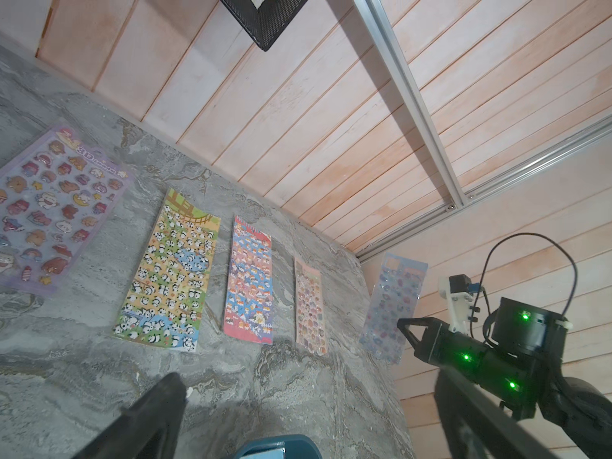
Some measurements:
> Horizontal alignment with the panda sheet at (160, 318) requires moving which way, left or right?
left
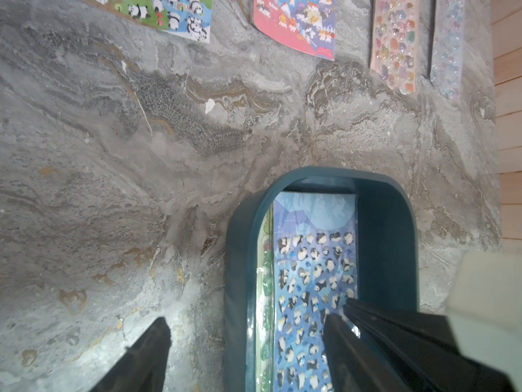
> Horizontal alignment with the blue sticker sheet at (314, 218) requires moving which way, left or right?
right
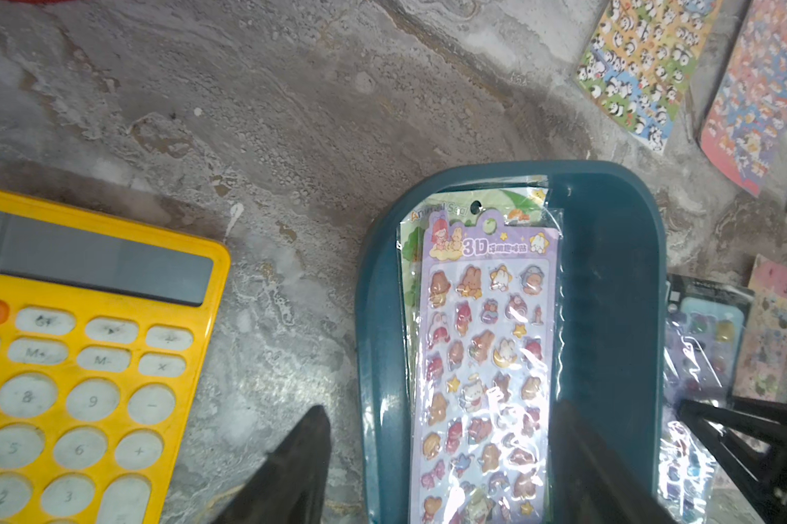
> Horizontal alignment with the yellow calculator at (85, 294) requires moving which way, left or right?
left
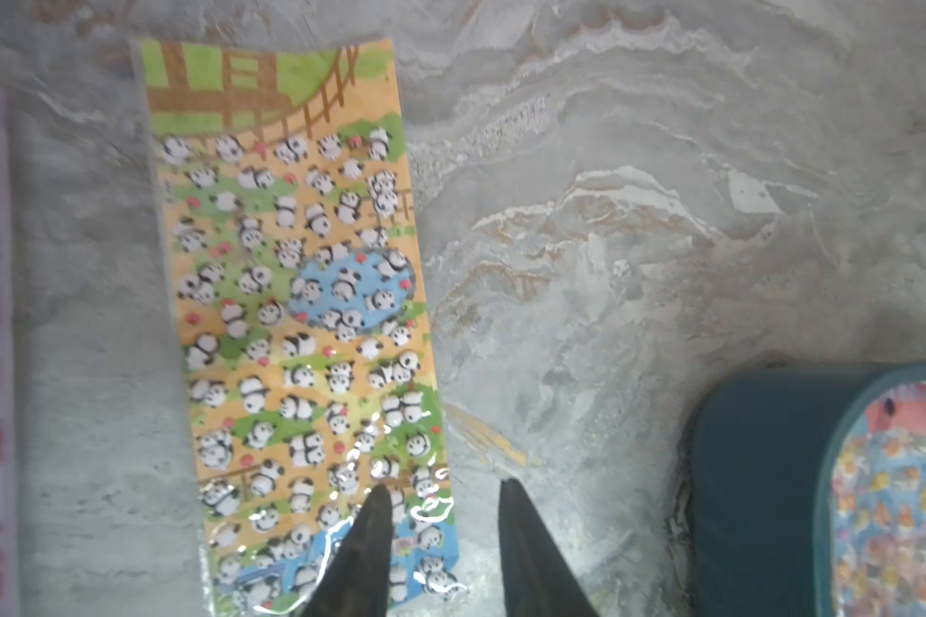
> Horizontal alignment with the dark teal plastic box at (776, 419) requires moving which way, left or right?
right
